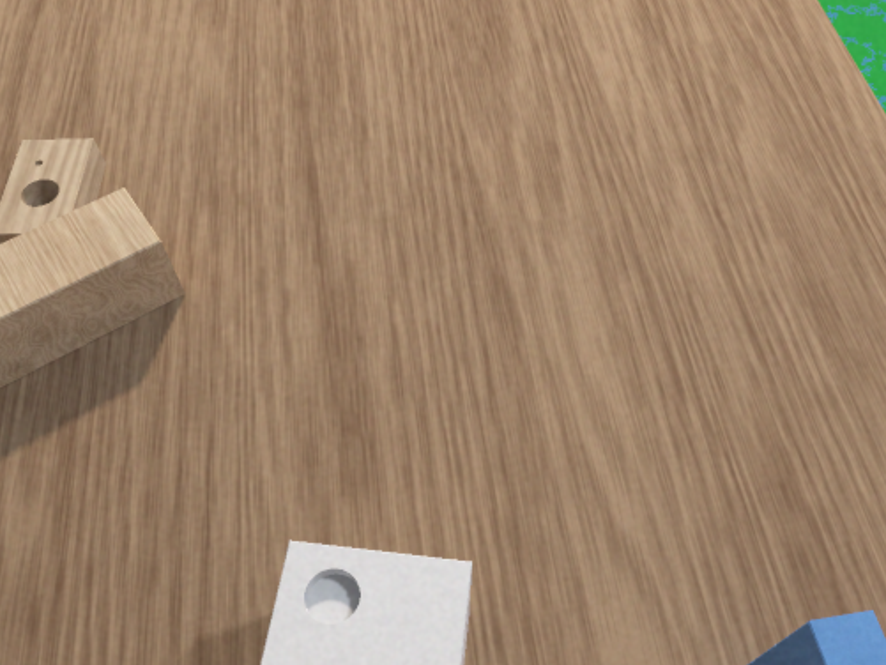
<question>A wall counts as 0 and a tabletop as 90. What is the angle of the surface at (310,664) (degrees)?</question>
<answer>90</answer>
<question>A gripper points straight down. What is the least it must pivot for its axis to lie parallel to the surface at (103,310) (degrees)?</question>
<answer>0</answer>
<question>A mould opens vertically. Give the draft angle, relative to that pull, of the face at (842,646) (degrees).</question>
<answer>90</answer>
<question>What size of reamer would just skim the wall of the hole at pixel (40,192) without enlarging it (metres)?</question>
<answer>0.022</answer>
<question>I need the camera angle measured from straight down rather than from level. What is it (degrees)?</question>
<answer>36</answer>
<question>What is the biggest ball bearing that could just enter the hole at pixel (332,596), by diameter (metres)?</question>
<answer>0.020</answer>
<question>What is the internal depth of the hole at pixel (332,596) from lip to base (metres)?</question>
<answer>0.006</answer>
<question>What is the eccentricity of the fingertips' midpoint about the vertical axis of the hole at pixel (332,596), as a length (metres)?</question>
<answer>0.070</answer>
